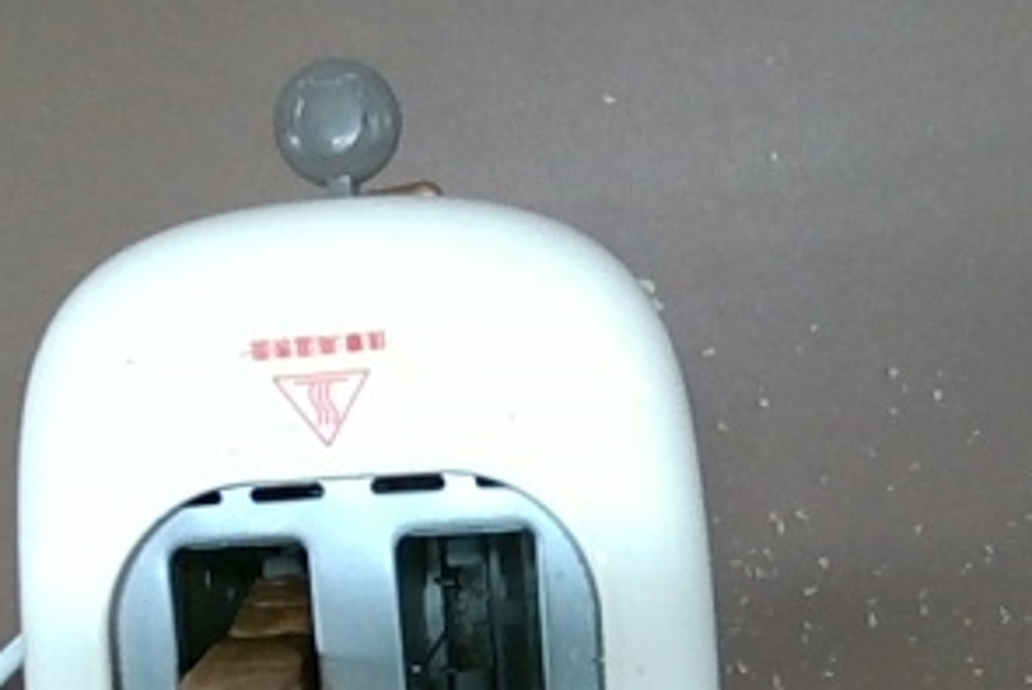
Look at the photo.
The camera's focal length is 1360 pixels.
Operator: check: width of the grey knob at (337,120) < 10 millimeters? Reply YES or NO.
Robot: NO.
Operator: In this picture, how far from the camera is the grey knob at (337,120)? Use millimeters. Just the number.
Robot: 254
